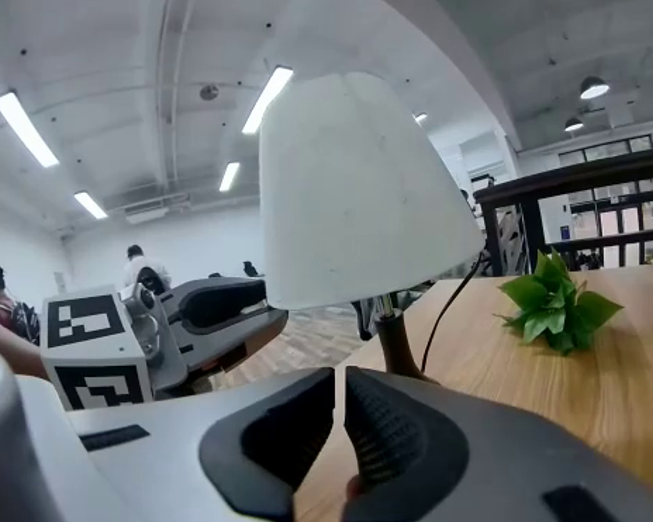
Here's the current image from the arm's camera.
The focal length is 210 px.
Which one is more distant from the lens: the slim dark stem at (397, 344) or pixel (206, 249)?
Pixel (206, 249)
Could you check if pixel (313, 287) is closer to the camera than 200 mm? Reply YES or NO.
YES
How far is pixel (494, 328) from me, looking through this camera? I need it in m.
0.322 m
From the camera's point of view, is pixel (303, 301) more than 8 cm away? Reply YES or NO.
YES
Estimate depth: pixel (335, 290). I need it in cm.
12.6 cm
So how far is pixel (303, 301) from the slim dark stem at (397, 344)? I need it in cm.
15.3 cm
